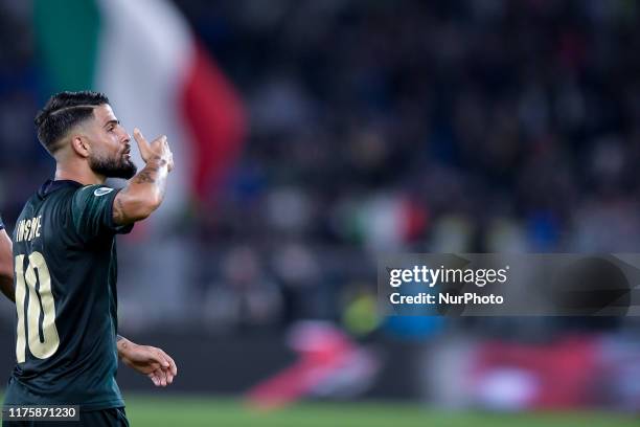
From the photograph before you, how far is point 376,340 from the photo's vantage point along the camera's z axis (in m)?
28.9

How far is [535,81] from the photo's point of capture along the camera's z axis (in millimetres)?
38812

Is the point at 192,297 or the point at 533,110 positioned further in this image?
the point at 533,110

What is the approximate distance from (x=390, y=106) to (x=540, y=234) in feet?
23.7

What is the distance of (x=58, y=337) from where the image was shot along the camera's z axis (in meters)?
9.41

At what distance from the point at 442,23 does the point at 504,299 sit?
22.2 meters

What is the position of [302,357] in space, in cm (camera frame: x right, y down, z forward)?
(-19, 160, 2894)

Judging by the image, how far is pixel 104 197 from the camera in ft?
29.0

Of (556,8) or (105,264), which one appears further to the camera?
(556,8)

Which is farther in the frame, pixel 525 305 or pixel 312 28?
pixel 312 28

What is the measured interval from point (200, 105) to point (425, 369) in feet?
20.0

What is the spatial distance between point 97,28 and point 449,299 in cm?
2008

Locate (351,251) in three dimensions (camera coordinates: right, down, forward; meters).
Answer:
(0.37, 0.44, 30.11)

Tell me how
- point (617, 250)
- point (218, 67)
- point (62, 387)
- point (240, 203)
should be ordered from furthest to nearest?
point (218, 67), point (240, 203), point (617, 250), point (62, 387)

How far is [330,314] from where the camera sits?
97.0 feet

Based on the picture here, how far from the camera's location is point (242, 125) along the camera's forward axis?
36.4 m

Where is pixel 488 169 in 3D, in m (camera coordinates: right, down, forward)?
(2.38, -0.63, 36.53)

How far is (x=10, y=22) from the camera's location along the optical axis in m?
41.1

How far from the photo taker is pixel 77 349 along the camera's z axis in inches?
371

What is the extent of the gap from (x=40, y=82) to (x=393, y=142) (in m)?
5.12

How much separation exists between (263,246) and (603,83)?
31.7 ft

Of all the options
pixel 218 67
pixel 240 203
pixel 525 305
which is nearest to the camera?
pixel 525 305

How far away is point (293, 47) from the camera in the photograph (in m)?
41.3
